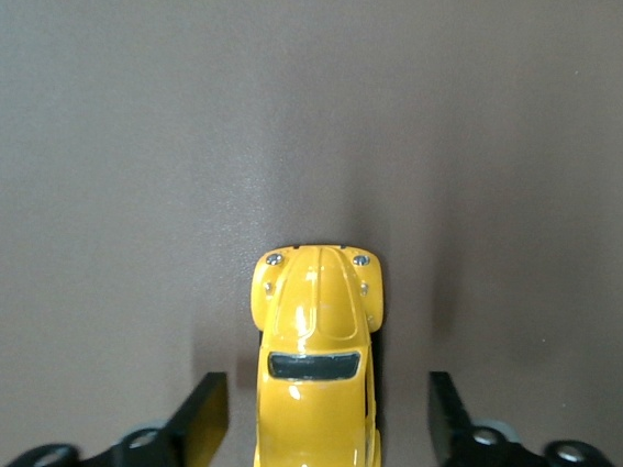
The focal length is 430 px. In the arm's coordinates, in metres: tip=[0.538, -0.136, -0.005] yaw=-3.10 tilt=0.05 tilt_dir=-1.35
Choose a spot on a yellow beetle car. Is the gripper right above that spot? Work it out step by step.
Yellow beetle car: at (315, 293)
Going straight down, the gripper lands at: (328, 387)
Error right in the picture ≈ -0.001 m
Error up in the picture ≈ 0.042 m
Picture right, in the arm's axes = (cos(yaw), sin(yaw)) = (cos(-3.10), sin(-3.10)) = (-0.999, -0.042)
Picture up, in the arm's axes = (-sin(yaw), cos(yaw)) = (0.042, -0.999)
Move = error right × picture right + error up × picture up = -0.001 × (-0.999, -0.042) + 0.042 × (0.042, -0.999) = (0.003, -0.042) m
Target = tip + move = (0.538, -0.136) + (0.003, -0.042) = (0.541, -0.178) m
Distance to move = √(0.003² + (-0.042)²) = 0.042 m
Lined up (within 0.02 m)? 0.042 ≥ 0.02, so no
